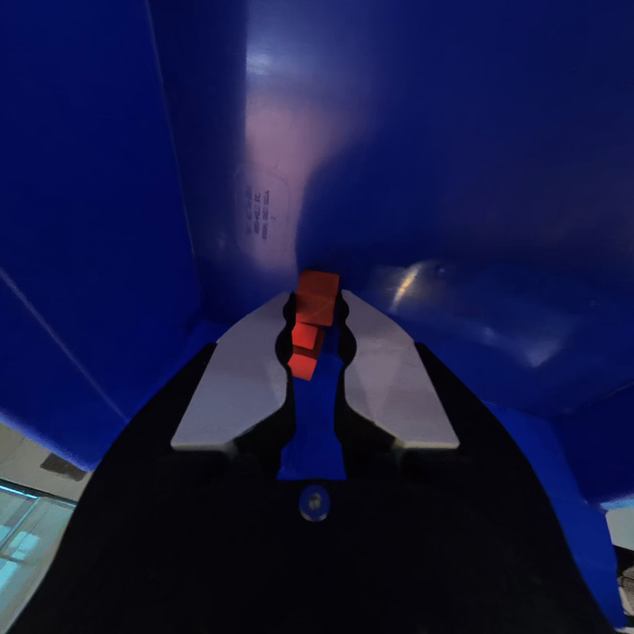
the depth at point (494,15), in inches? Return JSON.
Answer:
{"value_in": 3}
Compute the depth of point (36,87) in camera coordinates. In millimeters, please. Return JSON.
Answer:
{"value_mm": 66}
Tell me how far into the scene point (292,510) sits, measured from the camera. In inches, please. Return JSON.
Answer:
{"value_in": 2}
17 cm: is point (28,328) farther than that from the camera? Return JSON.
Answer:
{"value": false}
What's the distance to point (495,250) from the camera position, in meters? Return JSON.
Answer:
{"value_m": 0.12}
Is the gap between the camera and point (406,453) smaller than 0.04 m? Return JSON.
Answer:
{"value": false}
